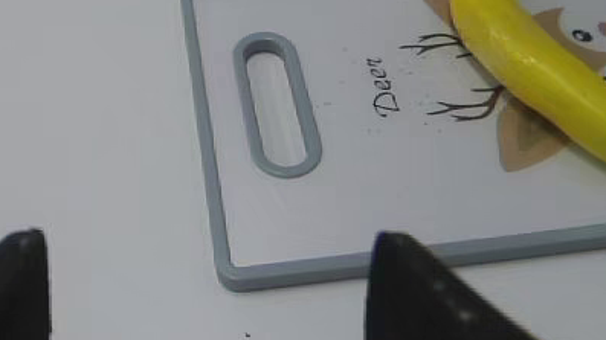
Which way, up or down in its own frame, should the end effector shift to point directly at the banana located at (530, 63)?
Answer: down
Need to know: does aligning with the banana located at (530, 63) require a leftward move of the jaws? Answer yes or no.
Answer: no
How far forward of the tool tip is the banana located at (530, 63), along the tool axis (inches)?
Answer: 11.4 in
